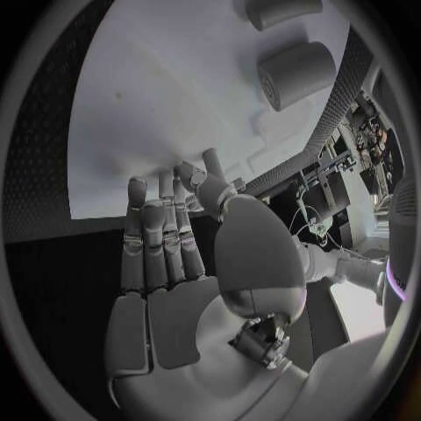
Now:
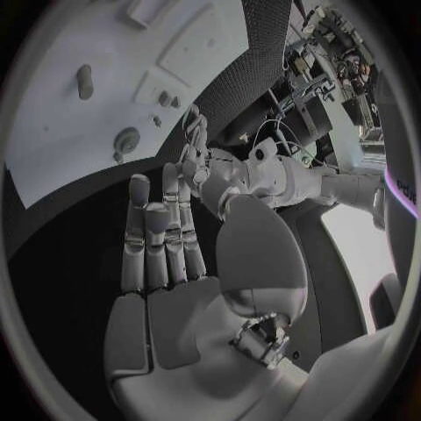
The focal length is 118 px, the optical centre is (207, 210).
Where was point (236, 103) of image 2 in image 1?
[275, 181]
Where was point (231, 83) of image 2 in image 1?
[279, 170]
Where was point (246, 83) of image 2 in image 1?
[288, 169]
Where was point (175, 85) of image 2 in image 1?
[248, 173]
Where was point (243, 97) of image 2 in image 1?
[281, 177]
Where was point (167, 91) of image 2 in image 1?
[241, 176]
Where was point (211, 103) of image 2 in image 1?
[259, 182]
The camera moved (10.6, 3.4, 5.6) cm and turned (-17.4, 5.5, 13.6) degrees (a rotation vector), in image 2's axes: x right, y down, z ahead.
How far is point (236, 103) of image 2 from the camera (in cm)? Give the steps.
Same point in image 1: (275, 181)
Lens distortion: too large to triangulate
Estimated depth ≈ 42.5 cm
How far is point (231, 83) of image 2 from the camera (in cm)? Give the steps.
Same point in image 1: (279, 170)
Lens distortion: too large to triangulate
Estimated depth ≈ 28.3 cm
